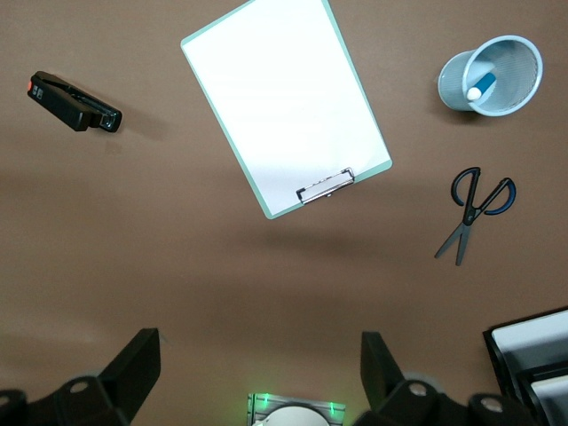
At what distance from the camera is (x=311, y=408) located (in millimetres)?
681

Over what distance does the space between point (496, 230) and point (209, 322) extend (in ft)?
1.73

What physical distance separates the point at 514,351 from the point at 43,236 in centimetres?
86.1

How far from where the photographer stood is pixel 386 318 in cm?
61.2

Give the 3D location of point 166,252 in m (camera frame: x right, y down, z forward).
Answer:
(-0.216, 0.068, 0.619)

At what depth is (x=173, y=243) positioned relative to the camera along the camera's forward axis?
0.61 meters

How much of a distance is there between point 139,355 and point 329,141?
1.500 feet

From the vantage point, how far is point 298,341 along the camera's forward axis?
0.64 meters

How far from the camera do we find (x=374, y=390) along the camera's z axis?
126 mm

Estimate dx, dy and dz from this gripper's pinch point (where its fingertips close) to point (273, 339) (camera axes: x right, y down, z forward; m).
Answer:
(-0.012, 0.176, 0.484)

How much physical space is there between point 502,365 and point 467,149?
0.37m

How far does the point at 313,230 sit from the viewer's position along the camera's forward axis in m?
0.58

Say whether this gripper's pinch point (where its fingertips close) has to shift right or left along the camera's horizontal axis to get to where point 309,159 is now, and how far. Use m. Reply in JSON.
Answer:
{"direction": "right", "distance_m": 0.048}

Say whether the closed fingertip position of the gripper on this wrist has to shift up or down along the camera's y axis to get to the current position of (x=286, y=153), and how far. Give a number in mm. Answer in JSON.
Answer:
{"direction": "up", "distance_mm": 156}

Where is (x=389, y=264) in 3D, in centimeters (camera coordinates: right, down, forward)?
(17.5, 8.4, 58.4)

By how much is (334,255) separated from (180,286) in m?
0.29

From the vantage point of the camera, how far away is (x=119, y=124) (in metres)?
0.56

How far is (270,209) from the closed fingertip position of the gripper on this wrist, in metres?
0.42

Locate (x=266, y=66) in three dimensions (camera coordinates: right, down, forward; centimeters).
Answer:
(-2.9, -22.3, 51.5)

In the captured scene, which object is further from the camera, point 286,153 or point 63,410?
point 286,153

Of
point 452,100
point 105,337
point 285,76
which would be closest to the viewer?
point 452,100

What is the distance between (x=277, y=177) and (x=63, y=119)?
323mm

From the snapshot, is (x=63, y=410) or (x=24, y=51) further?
(x=24, y=51)

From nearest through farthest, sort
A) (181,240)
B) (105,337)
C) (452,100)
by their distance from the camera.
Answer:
(452,100) → (181,240) → (105,337)

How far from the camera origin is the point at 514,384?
541 millimetres

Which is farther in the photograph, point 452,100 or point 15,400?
point 452,100

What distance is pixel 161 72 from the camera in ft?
1.75
